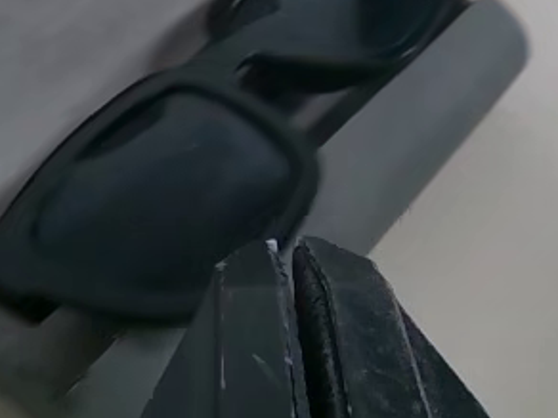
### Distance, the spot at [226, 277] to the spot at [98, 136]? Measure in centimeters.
8.4

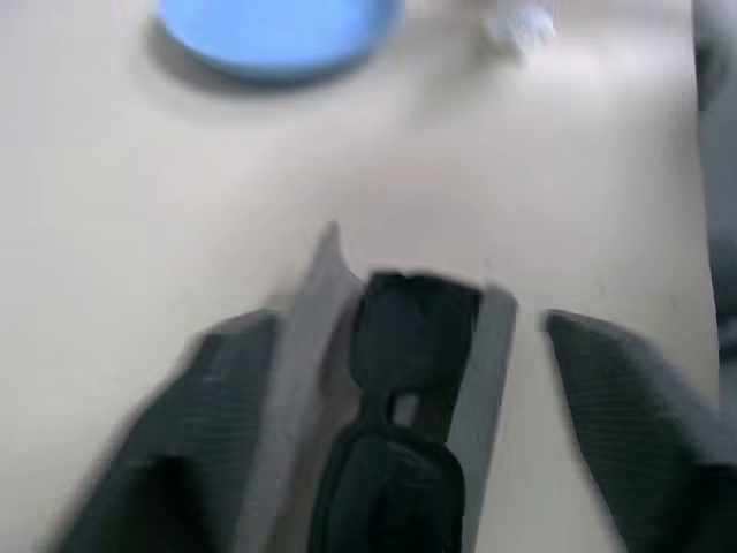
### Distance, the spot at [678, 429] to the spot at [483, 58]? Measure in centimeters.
35.7

